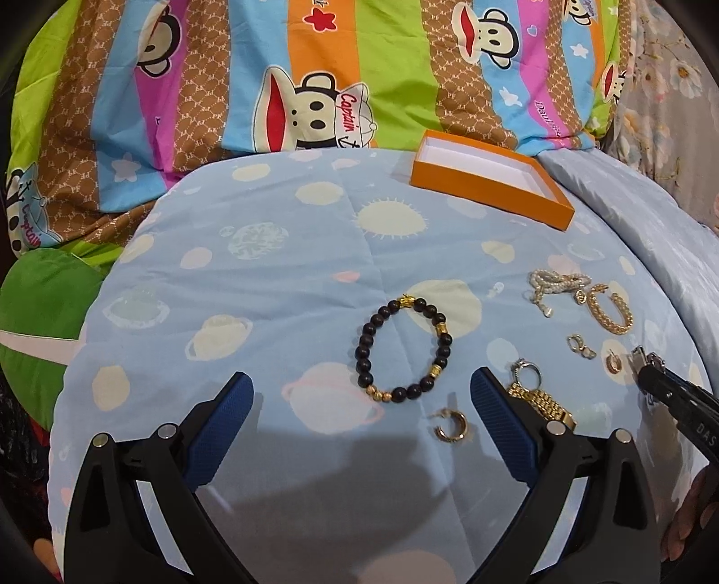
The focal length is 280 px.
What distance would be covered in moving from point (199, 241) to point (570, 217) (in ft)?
1.32

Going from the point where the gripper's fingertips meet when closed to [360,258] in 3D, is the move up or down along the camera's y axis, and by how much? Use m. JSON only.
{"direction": "up", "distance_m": 0.059}

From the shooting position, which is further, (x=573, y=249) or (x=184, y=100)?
(x=184, y=100)

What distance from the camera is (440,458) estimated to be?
113 mm

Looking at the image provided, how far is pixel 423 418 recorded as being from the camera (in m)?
0.13

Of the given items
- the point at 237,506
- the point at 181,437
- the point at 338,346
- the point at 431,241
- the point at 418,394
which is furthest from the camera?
the point at 431,241

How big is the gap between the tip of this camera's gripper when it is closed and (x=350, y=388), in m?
0.02

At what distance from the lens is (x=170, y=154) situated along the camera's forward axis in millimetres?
376

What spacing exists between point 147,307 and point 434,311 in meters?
0.21

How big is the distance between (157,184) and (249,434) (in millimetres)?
501

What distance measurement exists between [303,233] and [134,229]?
0.39 meters

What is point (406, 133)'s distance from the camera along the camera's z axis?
17.51 inches

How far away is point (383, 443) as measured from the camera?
4.67 inches

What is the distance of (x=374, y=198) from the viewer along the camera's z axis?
0.27 meters

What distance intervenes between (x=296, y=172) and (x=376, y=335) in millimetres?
242

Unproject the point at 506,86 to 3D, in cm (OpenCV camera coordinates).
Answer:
(34.5, -47.8, 44.1)

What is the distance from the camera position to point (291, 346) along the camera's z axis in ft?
0.50

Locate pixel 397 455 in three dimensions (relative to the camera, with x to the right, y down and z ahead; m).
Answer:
(0.018, 0.078, 0.115)

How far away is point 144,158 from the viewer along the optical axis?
360mm

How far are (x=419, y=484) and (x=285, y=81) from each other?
1.688 ft

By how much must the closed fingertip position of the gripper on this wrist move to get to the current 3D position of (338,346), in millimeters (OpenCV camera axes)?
(-12, -4, 25)

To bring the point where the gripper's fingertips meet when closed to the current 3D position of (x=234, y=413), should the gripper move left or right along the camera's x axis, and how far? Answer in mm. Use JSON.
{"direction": "left", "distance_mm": 47}

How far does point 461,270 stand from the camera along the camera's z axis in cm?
20.3

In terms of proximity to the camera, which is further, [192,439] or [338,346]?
[338,346]

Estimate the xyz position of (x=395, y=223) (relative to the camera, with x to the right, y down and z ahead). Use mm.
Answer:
(33, -61, 241)

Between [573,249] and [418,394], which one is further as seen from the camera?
[573,249]

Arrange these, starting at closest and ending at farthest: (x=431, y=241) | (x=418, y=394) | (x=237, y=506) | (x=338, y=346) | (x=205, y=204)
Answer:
(x=237, y=506) → (x=418, y=394) → (x=338, y=346) → (x=431, y=241) → (x=205, y=204)
